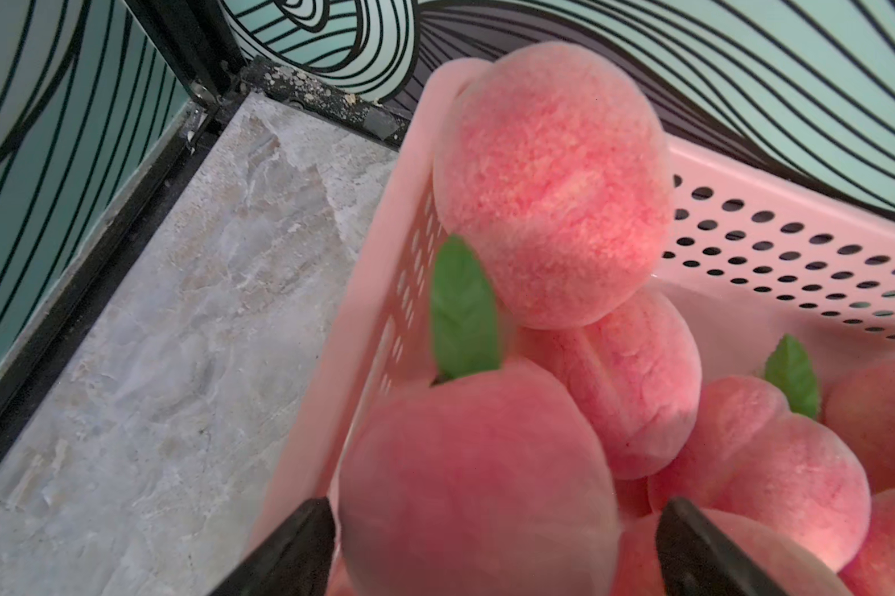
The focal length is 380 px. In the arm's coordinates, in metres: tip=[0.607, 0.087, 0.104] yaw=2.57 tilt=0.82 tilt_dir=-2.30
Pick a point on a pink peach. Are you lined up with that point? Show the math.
Pink peach: pixel (553, 186)
Going straight down, the gripper lands at: (491, 514)
Error right in the picture ≈ 0.011 m
Error up in the picture ≈ 0.073 m
Picture right, in the arm's axes = (cos(yaw), sin(yaw)) = (cos(2.57), sin(2.57)) = (-0.841, 0.541)
Picture up, in the arm's axes = (-sin(yaw), cos(yaw)) = (-0.541, -0.841)
Move = error right × picture right + error up × picture up = 0.011 × (-0.841, 0.541) + 0.073 × (-0.541, -0.841) = (-0.049, -0.055) m
New position = tip + move = (0.607, 0.087) + (-0.049, -0.055) = (0.558, 0.032) m
Distance to move = √((-0.049)² + (-0.055)²) = 0.074 m
Lined up (within 0.02 m)? 0.074 ≥ 0.02, so no
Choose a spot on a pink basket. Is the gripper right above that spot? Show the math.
Pink basket: pixel (777, 261)
Going straight down, the gripper lands at: (491, 514)
Error right in the picture ≈ 0.150 m
Error up in the picture ≈ 0.094 m
Picture right, in the arm's axes = (cos(yaw), sin(yaw)) = (cos(2.57), sin(2.57)) = (-0.841, 0.541)
Picture up, in the arm's axes = (-sin(yaw), cos(yaw)) = (-0.541, -0.841)
Move = error right × picture right + error up × picture up = 0.150 × (-0.841, 0.541) + 0.094 × (-0.541, -0.841) = (-0.177, 0.002) m
New position = tip + move = (0.607, 0.087) + (-0.177, 0.002) = (0.430, 0.089) m
Distance to move = √((-0.177)² + 0.002²) = 0.177 m
Lined up (within 0.02 m)? 0.177 ≥ 0.02, so no
